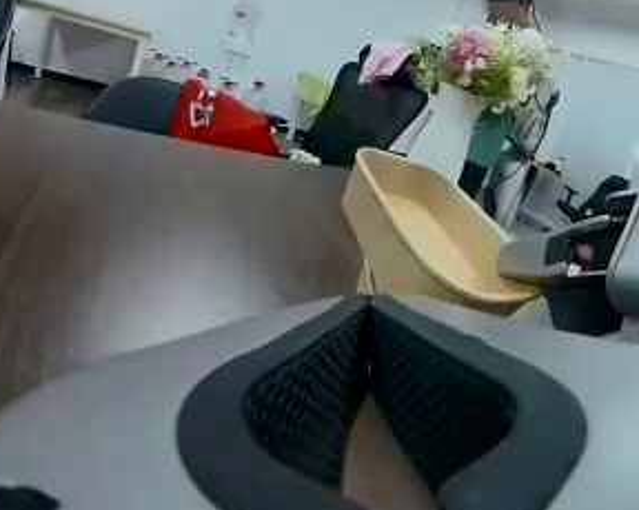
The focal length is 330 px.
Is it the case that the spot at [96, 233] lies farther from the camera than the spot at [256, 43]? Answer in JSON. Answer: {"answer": false}
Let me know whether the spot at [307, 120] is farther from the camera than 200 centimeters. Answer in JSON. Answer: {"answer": true}
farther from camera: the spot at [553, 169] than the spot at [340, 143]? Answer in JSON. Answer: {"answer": true}
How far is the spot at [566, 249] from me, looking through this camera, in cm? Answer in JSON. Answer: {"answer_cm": 17}
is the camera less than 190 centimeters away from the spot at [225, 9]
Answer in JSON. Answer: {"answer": false}
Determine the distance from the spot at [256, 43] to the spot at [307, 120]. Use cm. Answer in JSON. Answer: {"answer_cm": 95}
